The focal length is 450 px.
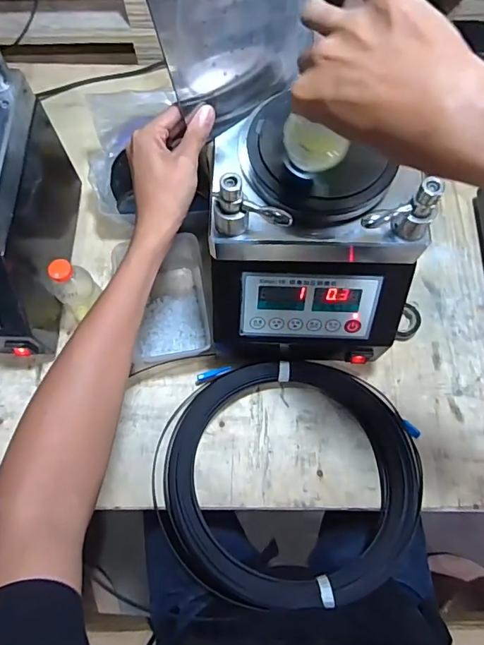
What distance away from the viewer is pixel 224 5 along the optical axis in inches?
15.76

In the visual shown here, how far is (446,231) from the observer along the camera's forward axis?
71.9 centimetres

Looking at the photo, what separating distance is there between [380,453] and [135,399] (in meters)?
0.336

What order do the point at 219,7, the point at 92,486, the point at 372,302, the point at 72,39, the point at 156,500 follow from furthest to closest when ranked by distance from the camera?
the point at 72,39
the point at 156,500
the point at 372,302
the point at 219,7
the point at 92,486

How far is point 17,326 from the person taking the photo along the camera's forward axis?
53.4cm

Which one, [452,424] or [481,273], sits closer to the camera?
[452,424]

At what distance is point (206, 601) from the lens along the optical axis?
57.6cm

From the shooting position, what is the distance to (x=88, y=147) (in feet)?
2.492

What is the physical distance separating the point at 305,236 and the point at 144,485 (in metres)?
0.382

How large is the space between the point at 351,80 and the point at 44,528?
0.349 m

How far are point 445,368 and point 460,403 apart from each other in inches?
2.00

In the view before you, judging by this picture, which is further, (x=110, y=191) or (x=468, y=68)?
(x=110, y=191)

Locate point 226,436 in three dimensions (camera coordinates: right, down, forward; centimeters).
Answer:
(-2.1, 15.3, 60.9)

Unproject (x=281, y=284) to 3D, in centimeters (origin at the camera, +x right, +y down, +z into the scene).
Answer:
(4.3, -4.2, 49.4)

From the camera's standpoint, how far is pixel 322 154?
1.284 ft

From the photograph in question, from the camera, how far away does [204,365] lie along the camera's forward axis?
641mm

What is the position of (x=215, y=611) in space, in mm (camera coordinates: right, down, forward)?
(-33, 360, 564)

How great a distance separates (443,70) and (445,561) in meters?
1.375

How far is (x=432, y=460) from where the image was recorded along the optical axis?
0.604 m

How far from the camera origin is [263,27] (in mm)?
437

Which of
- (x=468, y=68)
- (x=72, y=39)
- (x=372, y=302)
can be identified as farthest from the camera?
(x=72, y=39)

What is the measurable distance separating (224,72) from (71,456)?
14.71 inches

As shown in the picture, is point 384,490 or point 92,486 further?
point 384,490
